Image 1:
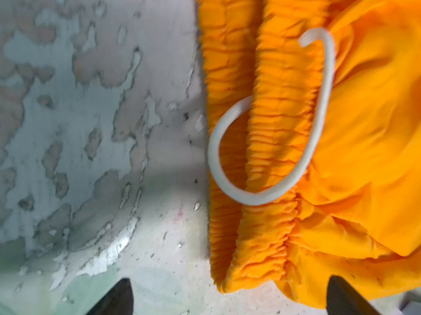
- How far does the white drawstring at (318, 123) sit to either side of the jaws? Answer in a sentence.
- To be in line with the white drawstring at (318, 123), the fingertips should slide 4.1 cm right.
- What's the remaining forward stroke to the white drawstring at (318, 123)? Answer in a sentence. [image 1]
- Moving straight along its axis, the tool tip reaches the level of the white drawstring at (318, 123) after 3.7 cm.
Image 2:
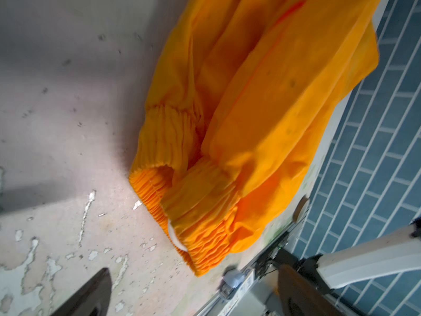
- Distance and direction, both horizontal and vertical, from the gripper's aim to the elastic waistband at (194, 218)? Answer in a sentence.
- To point right at the elastic waistband at (194, 218), I need to shift 0.1 cm right and 1.9 cm up.
